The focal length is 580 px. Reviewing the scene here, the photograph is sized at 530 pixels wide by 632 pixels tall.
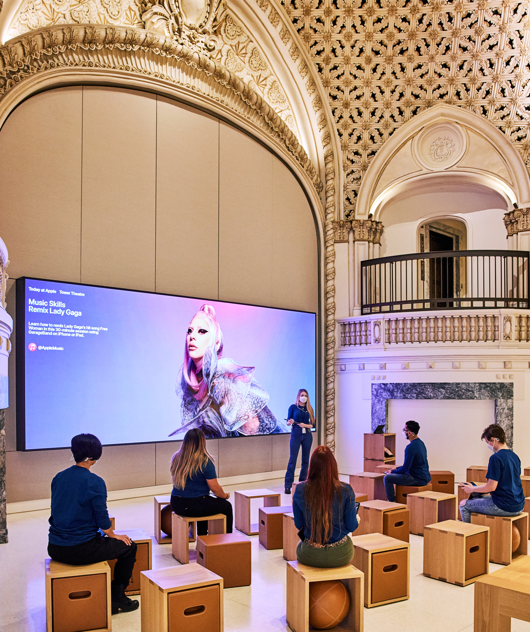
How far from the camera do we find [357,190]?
10.9 metres

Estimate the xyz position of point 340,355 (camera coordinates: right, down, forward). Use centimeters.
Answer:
(135, 70, 1045)

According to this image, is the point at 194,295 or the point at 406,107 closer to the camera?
the point at 194,295

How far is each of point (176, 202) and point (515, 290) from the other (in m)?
5.95

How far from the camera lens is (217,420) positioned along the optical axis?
8445 millimetres

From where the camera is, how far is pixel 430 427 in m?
9.48

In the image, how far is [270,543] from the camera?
5.41 m

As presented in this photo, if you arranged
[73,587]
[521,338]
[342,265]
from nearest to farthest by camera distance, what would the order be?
1. [73,587]
2. [521,338]
3. [342,265]

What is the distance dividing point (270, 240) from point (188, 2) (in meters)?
3.78

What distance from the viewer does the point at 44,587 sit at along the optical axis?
4.40 meters

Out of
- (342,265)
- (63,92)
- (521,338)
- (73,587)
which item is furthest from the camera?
(342,265)

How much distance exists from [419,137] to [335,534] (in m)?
8.86

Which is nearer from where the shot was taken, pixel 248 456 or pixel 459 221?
pixel 248 456

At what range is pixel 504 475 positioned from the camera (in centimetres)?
511

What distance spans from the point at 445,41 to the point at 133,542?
9.63 meters

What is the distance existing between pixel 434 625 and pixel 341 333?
7.09 metres

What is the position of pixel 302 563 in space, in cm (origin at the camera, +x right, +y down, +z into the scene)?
(24, 155, 365)

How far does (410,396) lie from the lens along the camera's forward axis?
376 inches

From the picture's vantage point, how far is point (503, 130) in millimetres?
10211

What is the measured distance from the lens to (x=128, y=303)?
7.58 m

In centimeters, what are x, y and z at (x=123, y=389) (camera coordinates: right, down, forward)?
(-182, 95, 746)

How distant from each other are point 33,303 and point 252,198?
427cm

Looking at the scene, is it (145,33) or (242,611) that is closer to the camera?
(242,611)
